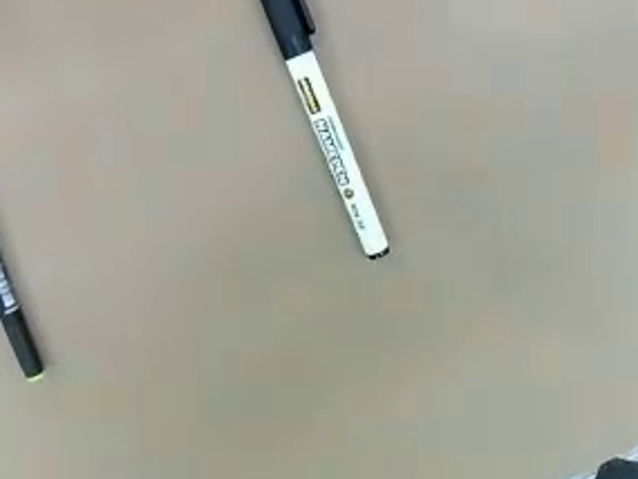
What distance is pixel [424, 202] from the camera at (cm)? 32.9 cm
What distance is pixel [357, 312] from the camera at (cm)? 34.3 cm
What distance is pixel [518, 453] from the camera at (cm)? 36.1 cm
